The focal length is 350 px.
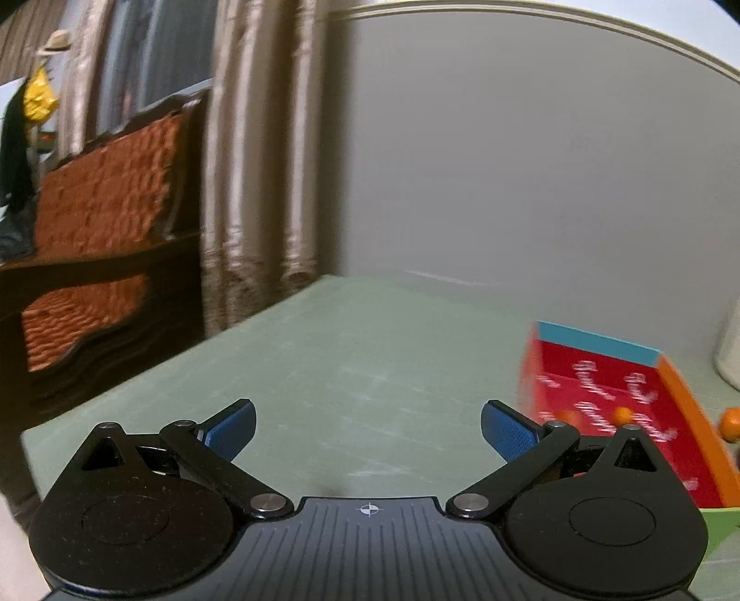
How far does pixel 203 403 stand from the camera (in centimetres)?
25.0

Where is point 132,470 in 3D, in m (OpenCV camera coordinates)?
(-0.055, 0.035, 0.061)

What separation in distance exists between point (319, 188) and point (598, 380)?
569 millimetres

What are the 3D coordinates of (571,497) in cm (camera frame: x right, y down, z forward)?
(4.2, 3.7, 5.6)

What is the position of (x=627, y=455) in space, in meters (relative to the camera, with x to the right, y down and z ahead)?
(0.075, 0.039, 0.073)

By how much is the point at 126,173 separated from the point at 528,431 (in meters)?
0.946

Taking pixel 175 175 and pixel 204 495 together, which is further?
pixel 175 175

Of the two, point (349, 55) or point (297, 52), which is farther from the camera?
point (349, 55)

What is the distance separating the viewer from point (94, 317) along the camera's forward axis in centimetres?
73.0

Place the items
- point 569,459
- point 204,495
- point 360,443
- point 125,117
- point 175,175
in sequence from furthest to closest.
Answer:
point 125,117 → point 175,175 → point 360,443 → point 569,459 → point 204,495

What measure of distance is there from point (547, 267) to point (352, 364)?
0.368 m

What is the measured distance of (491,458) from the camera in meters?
0.224

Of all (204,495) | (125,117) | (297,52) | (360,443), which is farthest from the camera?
(125,117)

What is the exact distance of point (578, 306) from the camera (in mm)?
492

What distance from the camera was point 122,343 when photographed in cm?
54.3

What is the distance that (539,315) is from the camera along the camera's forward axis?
1.733ft

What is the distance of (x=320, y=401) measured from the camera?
0.275m

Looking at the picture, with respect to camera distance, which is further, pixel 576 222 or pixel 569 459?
pixel 576 222

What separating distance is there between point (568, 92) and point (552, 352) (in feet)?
1.360

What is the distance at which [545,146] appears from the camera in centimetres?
43.9

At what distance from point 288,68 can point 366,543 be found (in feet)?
2.211

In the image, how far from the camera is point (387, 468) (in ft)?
0.698

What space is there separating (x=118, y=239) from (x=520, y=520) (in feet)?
2.932
